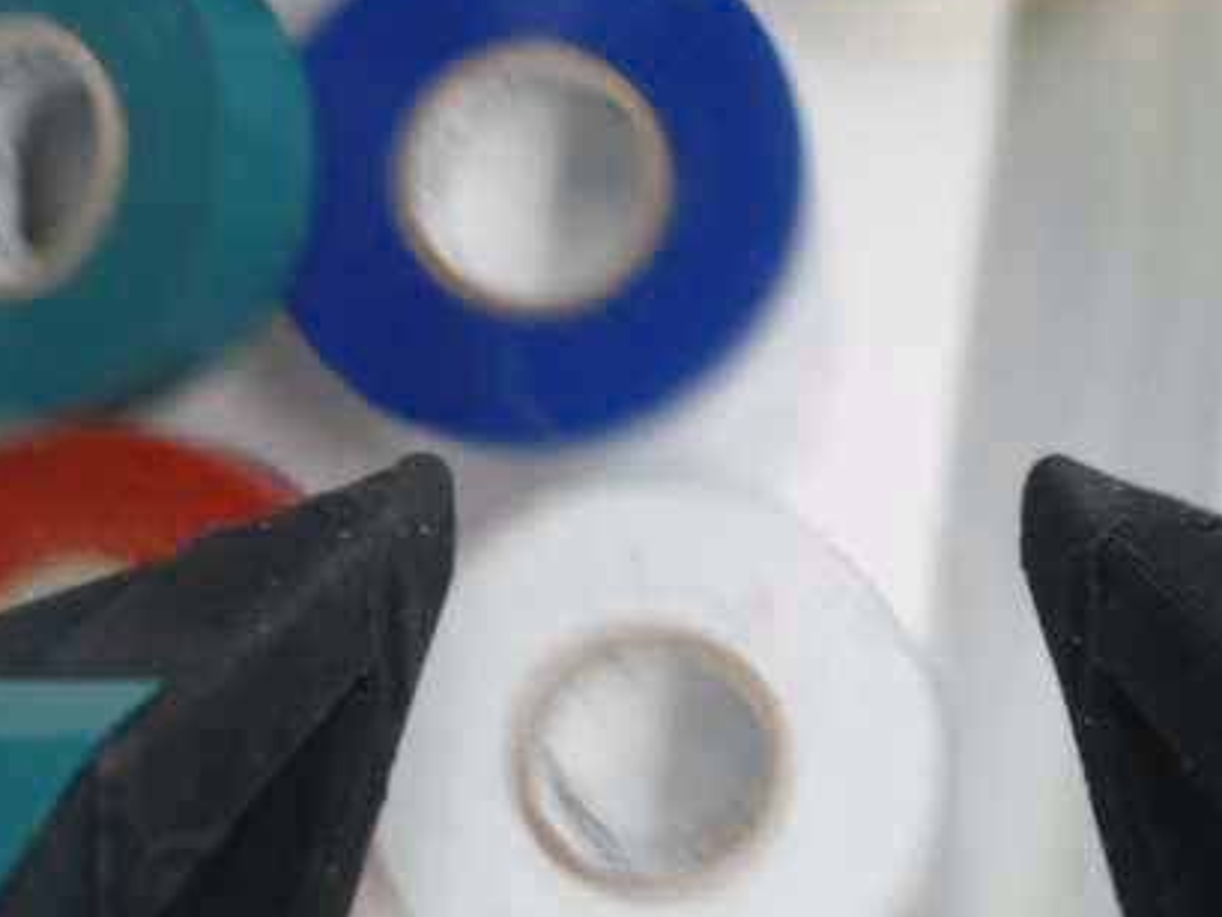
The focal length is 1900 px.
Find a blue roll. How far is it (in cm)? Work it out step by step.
Pixel: (452, 359)
Edges: (321, 165), (795, 199)
Apparent size = √((795 − 321)² + (199 − 165)²) = 475 px
Real size ≈ 6.5 cm
Distance from the camera = focal length × real size / apparent size = 1900 × 6.5 / 475 = 26.0 cm
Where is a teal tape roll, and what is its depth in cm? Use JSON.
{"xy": [22, 246], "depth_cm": 27.1}
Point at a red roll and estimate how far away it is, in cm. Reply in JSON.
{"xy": [76, 503], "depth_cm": 26.0}
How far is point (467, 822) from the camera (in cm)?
25.3
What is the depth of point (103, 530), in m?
0.260
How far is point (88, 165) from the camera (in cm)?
27.6
